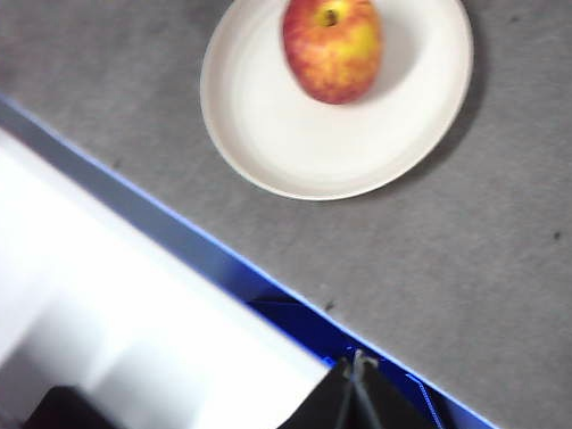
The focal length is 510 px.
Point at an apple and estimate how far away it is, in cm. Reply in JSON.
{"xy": [333, 48], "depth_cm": 32.9}
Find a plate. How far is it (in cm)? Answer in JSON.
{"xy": [282, 137], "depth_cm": 39.4}
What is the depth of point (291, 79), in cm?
40.3
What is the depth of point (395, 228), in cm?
37.0
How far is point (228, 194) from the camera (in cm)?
40.0
